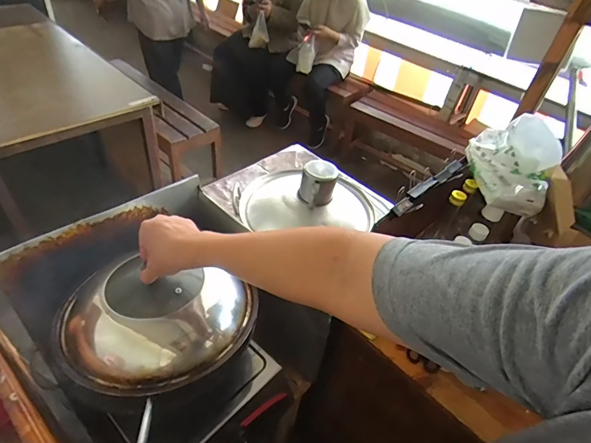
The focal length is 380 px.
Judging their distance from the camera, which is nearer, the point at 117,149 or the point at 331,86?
the point at 117,149

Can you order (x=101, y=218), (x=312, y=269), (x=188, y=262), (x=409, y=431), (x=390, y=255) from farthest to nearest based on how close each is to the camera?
(x=409, y=431), (x=101, y=218), (x=188, y=262), (x=312, y=269), (x=390, y=255)

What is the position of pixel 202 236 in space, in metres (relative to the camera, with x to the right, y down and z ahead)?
(-0.121, 0.019, 0.498)

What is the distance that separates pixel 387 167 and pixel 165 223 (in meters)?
2.364

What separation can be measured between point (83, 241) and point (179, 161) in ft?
4.961

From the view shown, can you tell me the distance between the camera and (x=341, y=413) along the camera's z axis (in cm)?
95.2

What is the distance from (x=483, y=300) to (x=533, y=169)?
1.754 feet

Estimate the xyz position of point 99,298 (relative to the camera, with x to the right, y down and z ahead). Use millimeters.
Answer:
(-319, 126, 626)

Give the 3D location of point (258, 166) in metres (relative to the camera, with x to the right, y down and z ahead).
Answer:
(-0.130, -0.193, 1.350)

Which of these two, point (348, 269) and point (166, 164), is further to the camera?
point (166, 164)

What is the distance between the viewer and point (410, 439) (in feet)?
2.785

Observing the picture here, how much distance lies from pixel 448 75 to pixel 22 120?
2311mm

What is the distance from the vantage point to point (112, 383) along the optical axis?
551mm

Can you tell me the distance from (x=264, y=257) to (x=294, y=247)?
42 millimetres

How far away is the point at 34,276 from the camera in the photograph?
625 mm

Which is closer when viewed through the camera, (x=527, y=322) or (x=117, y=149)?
(x=527, y=322)

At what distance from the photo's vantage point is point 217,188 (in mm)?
1239

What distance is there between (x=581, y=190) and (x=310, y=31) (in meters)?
2.105

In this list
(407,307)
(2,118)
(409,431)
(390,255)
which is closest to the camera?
(407,307)

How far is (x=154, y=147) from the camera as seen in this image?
1705 millimetres

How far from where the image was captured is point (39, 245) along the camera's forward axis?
63.2cm

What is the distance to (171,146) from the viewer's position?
2.008 m

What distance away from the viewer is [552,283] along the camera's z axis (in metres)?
0.245
